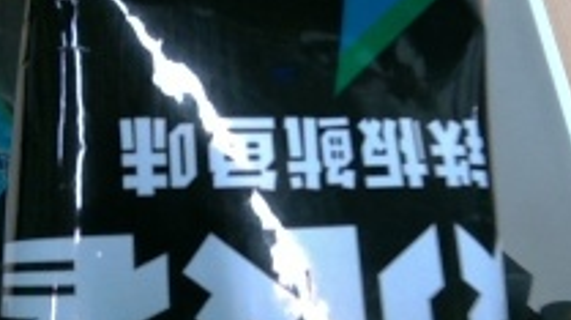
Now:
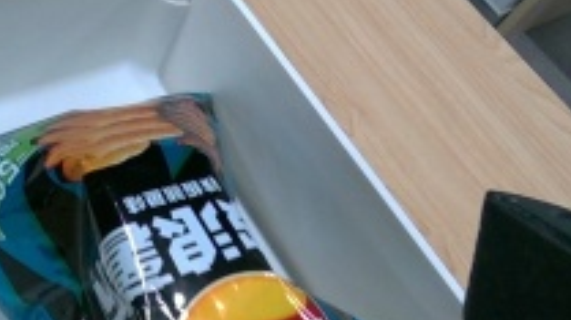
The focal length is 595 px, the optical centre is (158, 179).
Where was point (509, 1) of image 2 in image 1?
out of view
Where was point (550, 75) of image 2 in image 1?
out of view
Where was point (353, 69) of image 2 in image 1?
out of view
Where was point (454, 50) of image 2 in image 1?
out of view
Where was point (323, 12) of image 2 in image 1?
out of view
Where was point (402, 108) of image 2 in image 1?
out of view
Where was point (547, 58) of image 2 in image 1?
out of view
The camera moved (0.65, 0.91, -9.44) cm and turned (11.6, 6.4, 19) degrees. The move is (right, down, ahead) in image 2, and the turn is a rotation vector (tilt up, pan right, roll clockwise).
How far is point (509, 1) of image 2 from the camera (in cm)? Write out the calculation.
Match in image 1: out of view, so can't triangulate
Depth ≈ 129.8 cm
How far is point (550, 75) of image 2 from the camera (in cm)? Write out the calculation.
Match in image 1: out of view, so can't triangulate
Depth ≈ 136.5 cm
